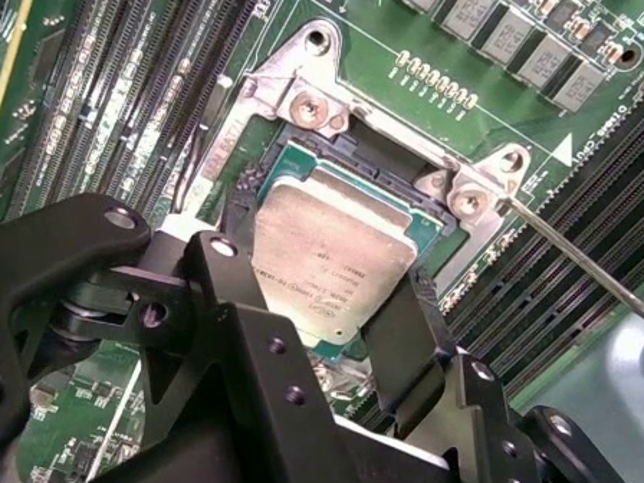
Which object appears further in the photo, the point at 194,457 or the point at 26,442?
the point at 26,442

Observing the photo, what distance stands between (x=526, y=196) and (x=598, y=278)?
4.0 centimetres

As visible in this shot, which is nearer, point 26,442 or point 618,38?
point 618,38

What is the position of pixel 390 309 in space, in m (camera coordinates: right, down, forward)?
(0.018, 0.018, 0.152)

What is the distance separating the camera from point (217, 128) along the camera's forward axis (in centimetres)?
13.7

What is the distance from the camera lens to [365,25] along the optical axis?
12.8 centimetres

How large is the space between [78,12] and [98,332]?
0.07 meters

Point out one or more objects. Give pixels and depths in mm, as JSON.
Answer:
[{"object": "cpu", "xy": [332, 253], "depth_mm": 147}]

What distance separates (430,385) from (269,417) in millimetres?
61

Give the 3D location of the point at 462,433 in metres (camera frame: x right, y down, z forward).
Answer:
(0.025, 0.034, 0.100)

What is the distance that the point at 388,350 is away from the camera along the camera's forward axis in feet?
0.47

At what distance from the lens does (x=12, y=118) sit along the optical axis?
0.11 metres

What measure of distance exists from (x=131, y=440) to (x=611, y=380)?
156mm

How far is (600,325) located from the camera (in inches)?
6.78

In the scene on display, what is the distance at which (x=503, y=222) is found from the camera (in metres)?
0.15

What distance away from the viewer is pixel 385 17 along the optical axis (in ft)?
0.42

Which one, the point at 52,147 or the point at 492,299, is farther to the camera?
the point at 492,299

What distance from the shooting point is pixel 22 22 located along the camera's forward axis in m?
0.09
